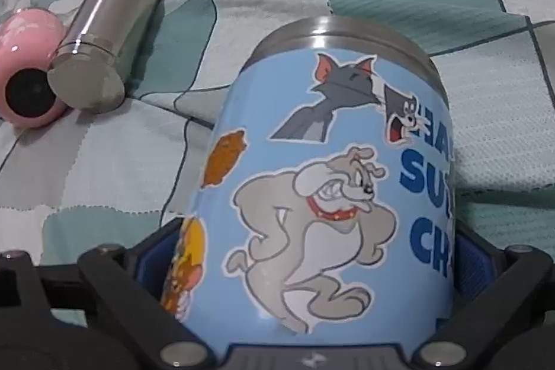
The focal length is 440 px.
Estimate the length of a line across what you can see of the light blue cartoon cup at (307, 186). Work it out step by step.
True size ≈ 6.1 cm
Endpoints: (199, 186), (452, 186)
Size in the image = 452 − 199 = 253 px
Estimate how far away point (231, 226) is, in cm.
8.6
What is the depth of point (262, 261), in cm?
8.0
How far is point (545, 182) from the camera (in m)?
0.137
